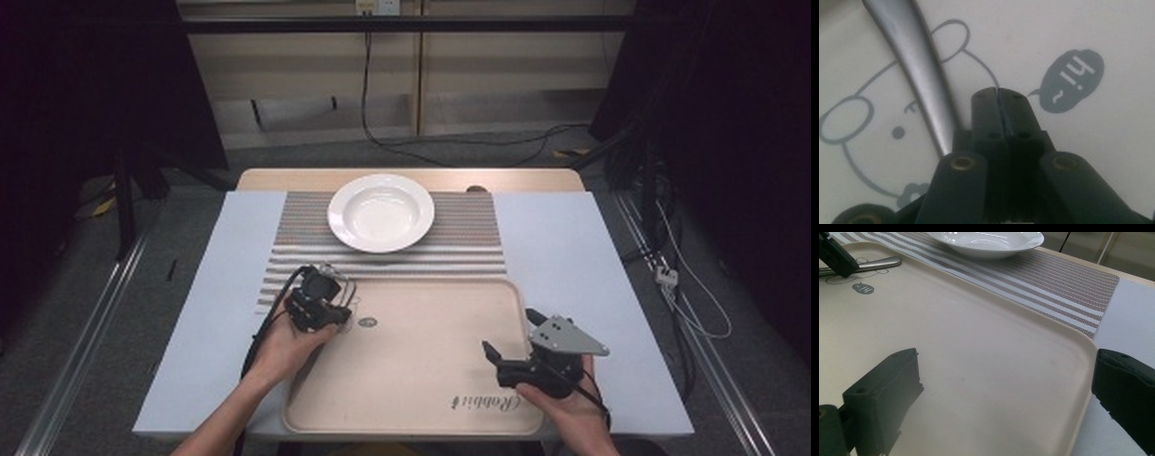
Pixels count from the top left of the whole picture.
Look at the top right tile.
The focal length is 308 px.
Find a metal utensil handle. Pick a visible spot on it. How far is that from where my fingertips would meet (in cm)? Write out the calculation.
Where the fingertips would meet: at (994, 112), depth ~ 11.2 cm
Metal utensil handle: at (910, 48), depth ~ 11.2 cm
Ahead = object depth - fingertip depth = 11.2 - 11.2 = 0.0 cm
Right of the fingertips ~ -3.1 cm
Down from the fingertips ~ -2.3 cm
Distance = sqrt(ahead**2 + right**2 + down**2) = sqrt(0.0**2 + (-3.1)**2 + (-2.3)**2) = 3.9 cm
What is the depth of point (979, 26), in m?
0.121
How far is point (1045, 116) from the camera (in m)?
0.114
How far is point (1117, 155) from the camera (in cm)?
11.2
